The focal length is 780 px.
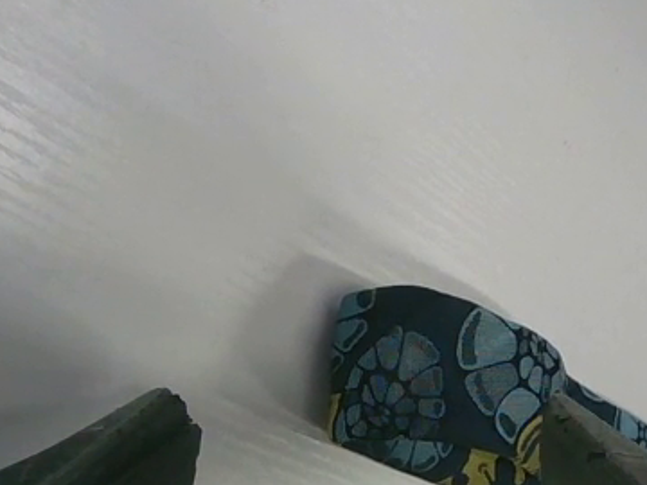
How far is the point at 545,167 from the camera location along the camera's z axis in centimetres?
22.7

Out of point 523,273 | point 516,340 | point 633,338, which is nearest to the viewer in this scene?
point 516,340

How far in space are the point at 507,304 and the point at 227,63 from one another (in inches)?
4.20

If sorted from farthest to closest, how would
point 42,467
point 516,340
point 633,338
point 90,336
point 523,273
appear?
1. point 633,338
2. point 523,273
3. point 516,340
4. point 90,336
5. point 42,467

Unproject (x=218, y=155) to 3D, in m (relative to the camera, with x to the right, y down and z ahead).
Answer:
(-0.021, -0.018, 0.167)

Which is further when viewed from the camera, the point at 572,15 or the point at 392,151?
the point at 572,15

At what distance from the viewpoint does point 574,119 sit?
0.232m

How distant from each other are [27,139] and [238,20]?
0.162 ft

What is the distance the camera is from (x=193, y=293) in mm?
166

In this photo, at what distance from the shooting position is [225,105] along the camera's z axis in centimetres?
16.7

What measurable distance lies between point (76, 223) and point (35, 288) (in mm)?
14

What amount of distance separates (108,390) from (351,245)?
0.214ft

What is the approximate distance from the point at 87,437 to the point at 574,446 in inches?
2.89

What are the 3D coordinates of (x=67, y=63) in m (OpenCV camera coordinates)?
(-0.046, -0.032, 0.148)

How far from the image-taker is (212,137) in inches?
6.51

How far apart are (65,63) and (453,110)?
0.098m

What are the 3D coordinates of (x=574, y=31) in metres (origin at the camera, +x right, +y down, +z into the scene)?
(0.073, -0.061, 0.228)

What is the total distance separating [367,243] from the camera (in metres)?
0.191

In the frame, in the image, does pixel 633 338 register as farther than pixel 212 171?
Yes

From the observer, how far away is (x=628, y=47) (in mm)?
245

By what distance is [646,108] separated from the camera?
0.253 m

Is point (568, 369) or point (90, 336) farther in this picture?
point (568, 369)

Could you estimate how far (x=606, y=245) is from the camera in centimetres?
24.8
